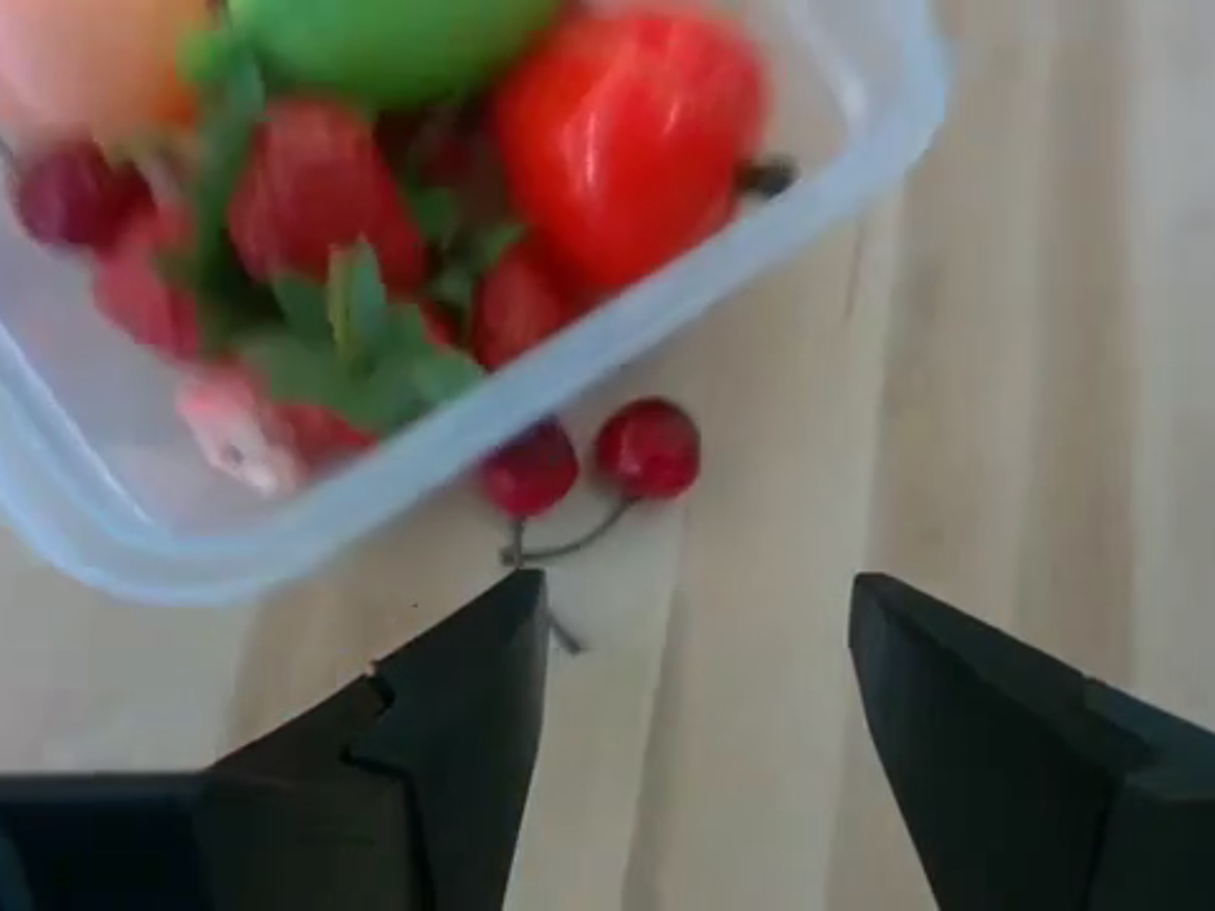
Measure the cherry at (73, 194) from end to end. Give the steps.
Real size: about 2.1 cm
Endpoints: (35, 236), (107, 158)
Apparent size = sqrt((107 - 35)^2 + (236 - 158)^2) = 106 px
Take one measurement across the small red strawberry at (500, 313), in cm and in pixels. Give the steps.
Real size: about 2.0 cm
Endpoints: (471, 335), (549, 279)
Apparent size = sqrt((549 - 471)^2 + (335 - 279)^2) = 96 px
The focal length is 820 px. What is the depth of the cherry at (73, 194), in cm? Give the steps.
Distance from the camera = focal length * real size / apparent size = 820 * 2.1 / 106 = 16.2 cm
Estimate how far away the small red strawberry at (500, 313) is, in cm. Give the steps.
Distance from the camera = focal length * real size / apparent size = 820 * 2.0 / 96 = 17.1 cm
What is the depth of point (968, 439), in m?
0.227
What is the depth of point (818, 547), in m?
0.210
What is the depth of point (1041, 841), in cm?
6.6
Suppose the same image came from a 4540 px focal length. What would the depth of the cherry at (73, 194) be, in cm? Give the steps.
Distance from the camera = focal length * real size / apparent size = 4540 * 2.1 / 106 = 89.9 cm
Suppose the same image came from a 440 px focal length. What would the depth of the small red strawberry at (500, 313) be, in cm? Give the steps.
Distance from the camera = focal length * real size / apparent size = 440 * 2.0 / 96 = 9.2 cm
